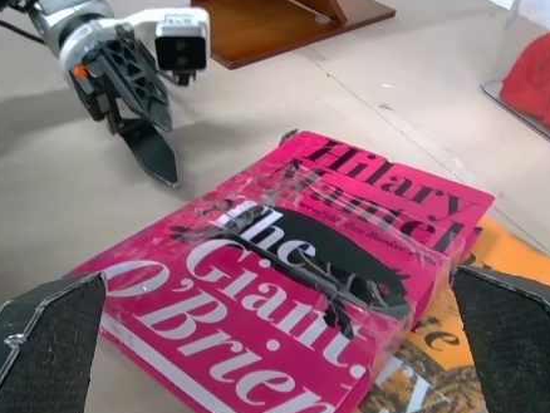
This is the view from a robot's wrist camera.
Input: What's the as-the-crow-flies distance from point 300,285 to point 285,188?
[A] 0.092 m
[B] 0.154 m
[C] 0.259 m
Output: A
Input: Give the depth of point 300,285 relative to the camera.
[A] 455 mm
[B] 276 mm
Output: B
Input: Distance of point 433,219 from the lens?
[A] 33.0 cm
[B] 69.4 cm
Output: A
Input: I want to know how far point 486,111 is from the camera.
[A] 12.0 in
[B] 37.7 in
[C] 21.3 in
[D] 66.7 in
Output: C
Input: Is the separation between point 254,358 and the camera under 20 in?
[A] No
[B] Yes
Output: B
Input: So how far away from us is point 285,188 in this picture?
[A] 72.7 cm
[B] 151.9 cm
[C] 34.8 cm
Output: C
